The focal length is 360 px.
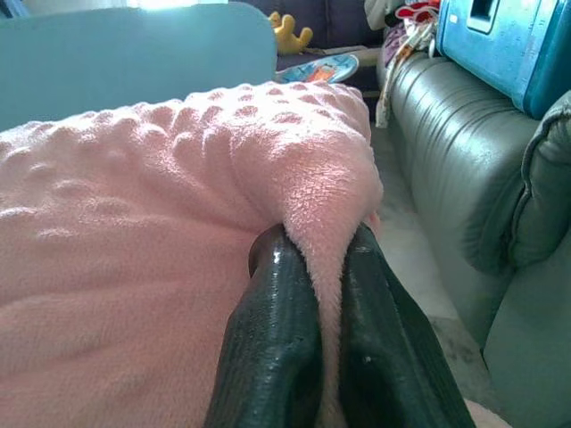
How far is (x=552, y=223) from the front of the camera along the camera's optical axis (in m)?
0.426

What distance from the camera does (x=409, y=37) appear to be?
3.620 feet

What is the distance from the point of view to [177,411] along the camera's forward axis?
7.7 cm

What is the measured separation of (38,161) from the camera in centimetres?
14.1

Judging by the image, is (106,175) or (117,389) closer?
(117,389)

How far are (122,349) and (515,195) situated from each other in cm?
50.6

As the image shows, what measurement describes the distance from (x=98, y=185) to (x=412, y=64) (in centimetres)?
106.8

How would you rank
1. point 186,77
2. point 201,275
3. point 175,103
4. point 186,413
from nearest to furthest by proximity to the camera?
point 186,413
point 201,275
point 175,103
point 186,77

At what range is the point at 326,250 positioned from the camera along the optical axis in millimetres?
68

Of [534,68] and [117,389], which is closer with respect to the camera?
[117,389]

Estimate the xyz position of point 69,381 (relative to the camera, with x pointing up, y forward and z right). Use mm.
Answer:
(-39, 82, -50)

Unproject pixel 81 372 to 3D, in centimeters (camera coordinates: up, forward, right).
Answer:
(-3.8, 8.3, -4.8)

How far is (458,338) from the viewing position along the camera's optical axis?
29.95 inches

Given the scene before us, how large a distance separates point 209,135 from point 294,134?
39mm

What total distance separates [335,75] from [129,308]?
4.715 feet

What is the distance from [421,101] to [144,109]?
0.793 meters

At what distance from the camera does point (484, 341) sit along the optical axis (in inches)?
25.54

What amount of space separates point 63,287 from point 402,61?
1.176 meters

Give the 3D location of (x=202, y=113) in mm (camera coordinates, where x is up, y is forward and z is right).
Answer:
(38, 145, -34)

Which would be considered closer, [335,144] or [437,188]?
[335,144]

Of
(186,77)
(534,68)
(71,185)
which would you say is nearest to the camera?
(71,185)

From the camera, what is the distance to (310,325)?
5.9 cm

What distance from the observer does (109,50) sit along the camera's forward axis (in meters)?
0.378
